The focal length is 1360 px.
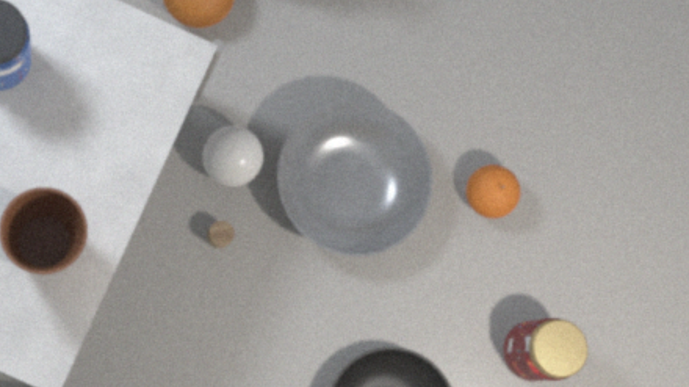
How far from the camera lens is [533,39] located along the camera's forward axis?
1.626 metres

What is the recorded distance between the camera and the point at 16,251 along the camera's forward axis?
1.206 meters

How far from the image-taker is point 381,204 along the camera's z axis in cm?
155.3

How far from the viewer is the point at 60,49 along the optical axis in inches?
50.19

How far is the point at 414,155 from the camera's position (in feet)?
5.052

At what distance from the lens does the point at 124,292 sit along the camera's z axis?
4.867ft

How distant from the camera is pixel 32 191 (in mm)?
1155
